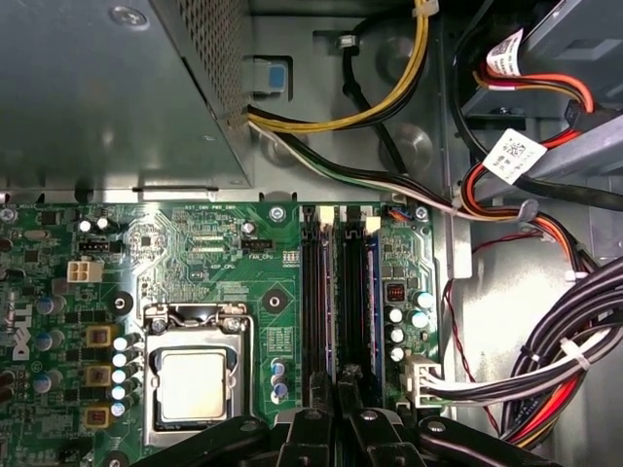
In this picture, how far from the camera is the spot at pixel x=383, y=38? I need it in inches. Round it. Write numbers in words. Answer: Nine inches.
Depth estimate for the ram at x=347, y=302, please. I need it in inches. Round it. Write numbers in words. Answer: Seven inches.
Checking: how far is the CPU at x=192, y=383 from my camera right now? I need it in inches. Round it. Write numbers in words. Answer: Seven inches.
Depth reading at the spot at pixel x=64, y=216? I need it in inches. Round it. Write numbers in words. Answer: Seven inches.
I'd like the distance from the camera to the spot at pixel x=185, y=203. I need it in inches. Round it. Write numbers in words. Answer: Eight inches.
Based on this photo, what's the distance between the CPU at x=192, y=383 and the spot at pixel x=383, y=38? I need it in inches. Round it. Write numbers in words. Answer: Eight inches.
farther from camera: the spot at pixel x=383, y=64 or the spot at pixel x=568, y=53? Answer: The spot at pixel x=383, y=64.
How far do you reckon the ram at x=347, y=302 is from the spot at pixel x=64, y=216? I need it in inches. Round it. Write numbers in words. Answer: Six inches.
